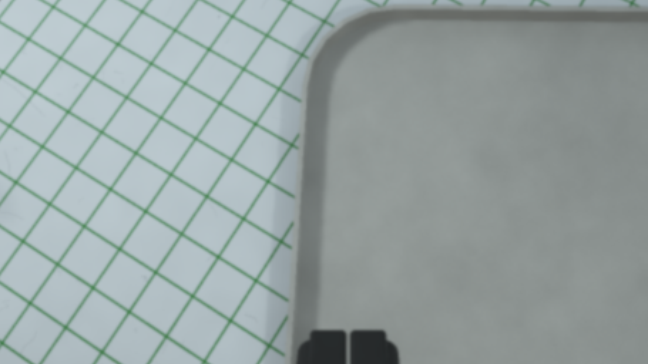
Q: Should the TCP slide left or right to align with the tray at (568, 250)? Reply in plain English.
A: My answer: right.
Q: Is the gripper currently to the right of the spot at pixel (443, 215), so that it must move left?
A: Nope.
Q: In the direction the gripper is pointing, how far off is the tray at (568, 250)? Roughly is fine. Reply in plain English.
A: 15 centimetres forward.
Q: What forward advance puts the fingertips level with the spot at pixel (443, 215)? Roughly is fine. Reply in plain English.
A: Roughly 17 centimetres.
